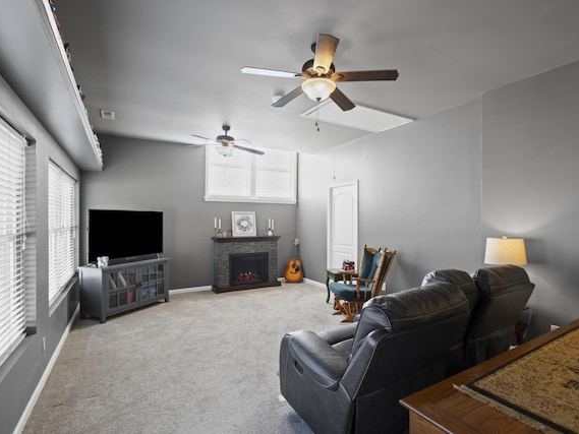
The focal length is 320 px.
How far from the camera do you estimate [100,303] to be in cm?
432

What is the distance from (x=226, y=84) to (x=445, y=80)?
2.25 metres

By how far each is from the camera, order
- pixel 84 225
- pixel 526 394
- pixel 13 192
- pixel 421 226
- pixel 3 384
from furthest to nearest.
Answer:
1. pixel 84 225
2. pixel 421 226
3. pixel 13 192
4. pixel 3 384
5. pixel 526 394

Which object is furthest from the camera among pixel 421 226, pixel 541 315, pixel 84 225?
pixel 84 225

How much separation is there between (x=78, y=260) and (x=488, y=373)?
224 inches

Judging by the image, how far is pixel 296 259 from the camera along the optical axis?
7.10 metres

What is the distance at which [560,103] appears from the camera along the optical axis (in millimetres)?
2856

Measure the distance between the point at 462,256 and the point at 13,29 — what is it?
431cm

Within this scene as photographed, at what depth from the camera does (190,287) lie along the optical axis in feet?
20.0

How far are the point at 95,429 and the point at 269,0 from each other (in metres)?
3.02

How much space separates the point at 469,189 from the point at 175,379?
3.72 meters

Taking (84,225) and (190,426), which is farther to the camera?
(84,225)

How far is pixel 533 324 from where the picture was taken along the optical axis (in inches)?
119

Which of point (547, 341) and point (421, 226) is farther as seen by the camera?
point (421, 226)

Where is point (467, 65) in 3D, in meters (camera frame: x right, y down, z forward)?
(1.64, -1.39, 2.85)

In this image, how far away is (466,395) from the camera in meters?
1.07

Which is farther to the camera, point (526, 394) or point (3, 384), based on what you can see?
point (3, 384)

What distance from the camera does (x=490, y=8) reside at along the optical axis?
2072 mm

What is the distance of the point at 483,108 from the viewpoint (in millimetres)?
3461

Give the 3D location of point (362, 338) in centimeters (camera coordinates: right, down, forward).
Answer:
(34, 57, 147)

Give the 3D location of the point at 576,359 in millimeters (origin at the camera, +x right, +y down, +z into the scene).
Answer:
(1233, 612, 1310)

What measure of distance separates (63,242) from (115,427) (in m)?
2.92

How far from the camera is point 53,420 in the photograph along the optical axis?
226cm
